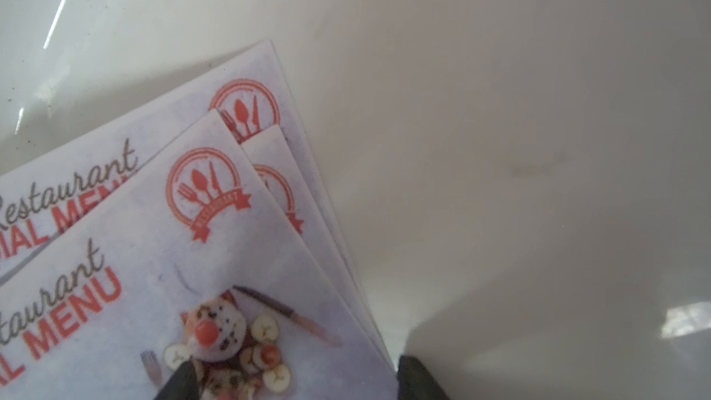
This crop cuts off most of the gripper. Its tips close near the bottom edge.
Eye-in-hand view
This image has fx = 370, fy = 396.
- How far are the gripper fingertips from the floppy SPECIAL MENU at (185, 275) in centimeters? A rough figure will do.
- 4 centimeters
